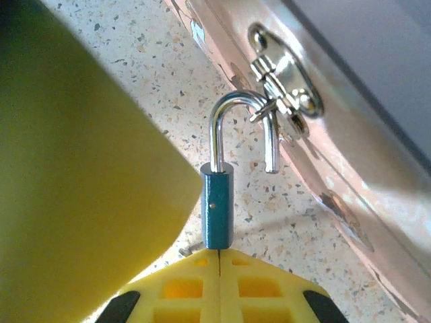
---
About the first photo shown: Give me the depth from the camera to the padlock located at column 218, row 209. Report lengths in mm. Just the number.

82

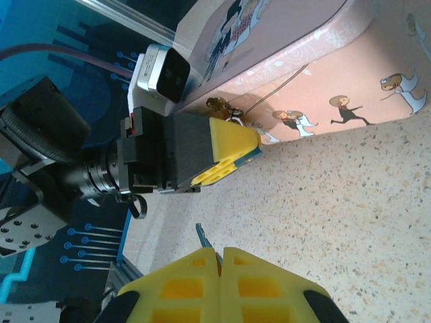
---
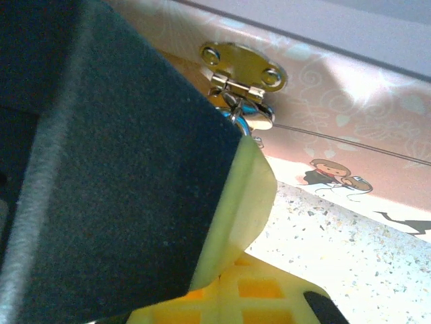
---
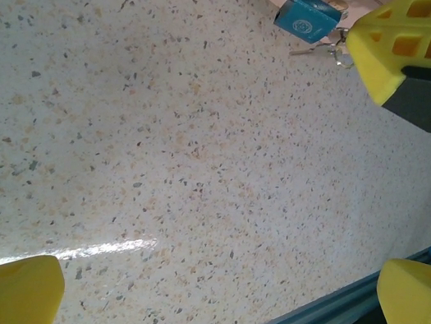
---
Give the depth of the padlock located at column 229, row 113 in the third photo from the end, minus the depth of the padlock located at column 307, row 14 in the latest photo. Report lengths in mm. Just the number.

71

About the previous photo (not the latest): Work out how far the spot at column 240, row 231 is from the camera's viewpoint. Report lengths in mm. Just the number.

62

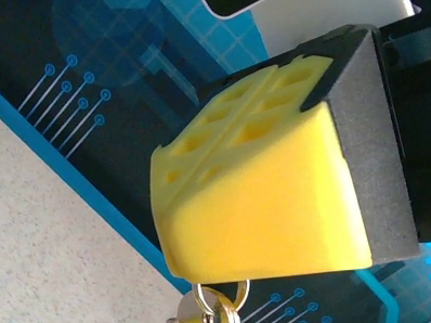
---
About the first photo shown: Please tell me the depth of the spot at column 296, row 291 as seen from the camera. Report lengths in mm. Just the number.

63

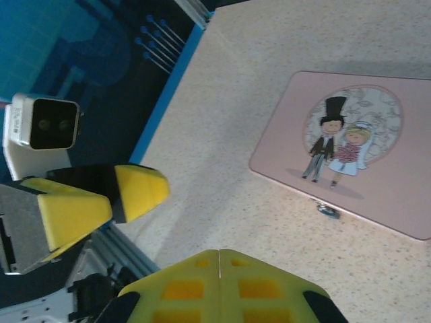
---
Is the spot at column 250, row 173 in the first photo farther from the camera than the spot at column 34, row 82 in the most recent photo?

no

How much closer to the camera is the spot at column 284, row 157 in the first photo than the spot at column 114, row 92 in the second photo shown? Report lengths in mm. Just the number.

671

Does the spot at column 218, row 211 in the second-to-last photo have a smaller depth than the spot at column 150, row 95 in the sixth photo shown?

yes

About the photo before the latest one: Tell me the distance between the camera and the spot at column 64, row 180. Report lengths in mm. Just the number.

689

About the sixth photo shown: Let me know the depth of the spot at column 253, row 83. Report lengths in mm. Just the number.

586

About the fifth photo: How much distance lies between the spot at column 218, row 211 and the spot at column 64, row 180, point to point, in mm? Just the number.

660

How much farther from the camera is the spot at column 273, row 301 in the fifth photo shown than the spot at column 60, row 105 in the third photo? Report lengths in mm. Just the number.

686

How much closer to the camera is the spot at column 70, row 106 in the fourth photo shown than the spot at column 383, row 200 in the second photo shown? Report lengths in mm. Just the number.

64

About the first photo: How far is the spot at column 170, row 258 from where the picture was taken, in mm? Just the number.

125

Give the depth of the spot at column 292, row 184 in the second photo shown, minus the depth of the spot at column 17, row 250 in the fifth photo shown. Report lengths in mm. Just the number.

-250

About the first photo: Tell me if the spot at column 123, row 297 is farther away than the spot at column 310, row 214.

no

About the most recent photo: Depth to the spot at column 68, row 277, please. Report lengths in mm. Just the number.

767

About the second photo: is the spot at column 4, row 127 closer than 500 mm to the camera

yes

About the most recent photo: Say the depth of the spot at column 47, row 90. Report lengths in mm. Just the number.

622

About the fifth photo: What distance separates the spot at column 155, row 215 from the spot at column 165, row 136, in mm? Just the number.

617

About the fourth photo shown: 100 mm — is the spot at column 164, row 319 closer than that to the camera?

no

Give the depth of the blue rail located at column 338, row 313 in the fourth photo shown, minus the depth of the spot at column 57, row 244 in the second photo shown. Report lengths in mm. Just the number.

-345

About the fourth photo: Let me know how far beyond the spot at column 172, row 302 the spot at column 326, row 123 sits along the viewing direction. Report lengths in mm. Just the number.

83

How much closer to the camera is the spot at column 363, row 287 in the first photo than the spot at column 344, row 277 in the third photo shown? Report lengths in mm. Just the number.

59

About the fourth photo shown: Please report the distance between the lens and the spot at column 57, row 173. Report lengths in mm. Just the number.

131

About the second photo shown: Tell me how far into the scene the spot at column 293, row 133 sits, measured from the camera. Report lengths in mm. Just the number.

219

